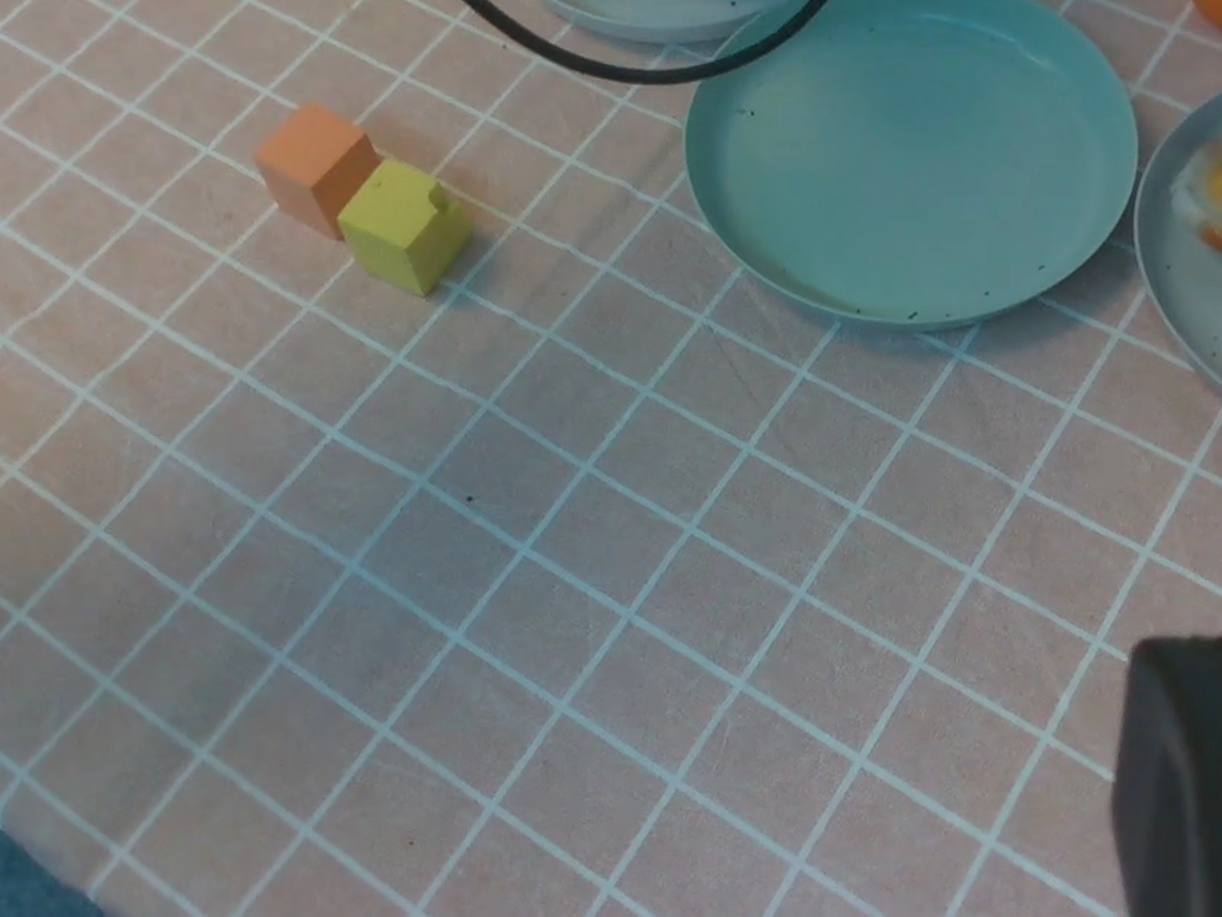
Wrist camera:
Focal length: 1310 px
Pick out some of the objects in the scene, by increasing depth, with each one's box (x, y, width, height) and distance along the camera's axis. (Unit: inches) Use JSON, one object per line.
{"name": "yellow cube", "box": [337, 160, 135, 135], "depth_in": 20.8}
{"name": "orange cube", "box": [254, 103, 127, 137], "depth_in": 21.3}

